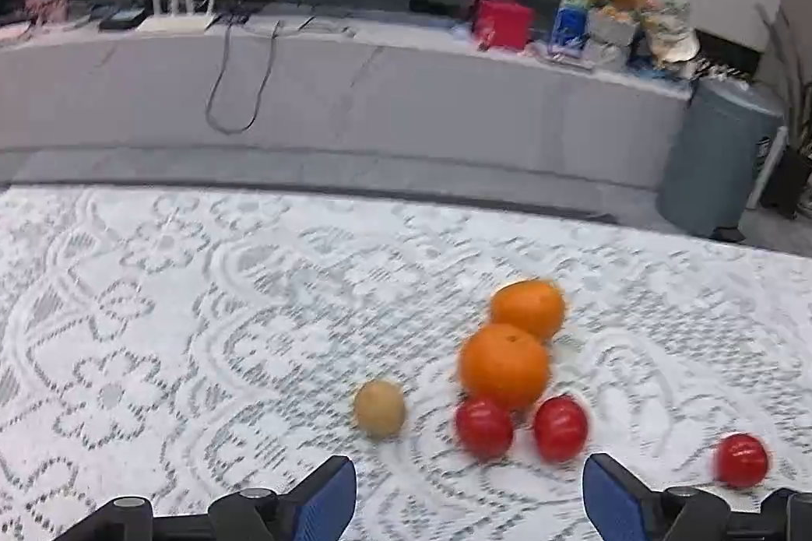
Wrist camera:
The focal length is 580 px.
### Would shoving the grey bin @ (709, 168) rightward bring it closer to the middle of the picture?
No

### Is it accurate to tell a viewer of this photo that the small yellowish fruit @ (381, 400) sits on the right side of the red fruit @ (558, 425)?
No

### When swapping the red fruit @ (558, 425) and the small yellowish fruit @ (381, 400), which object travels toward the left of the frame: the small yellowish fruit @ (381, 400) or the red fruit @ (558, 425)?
The red fruit

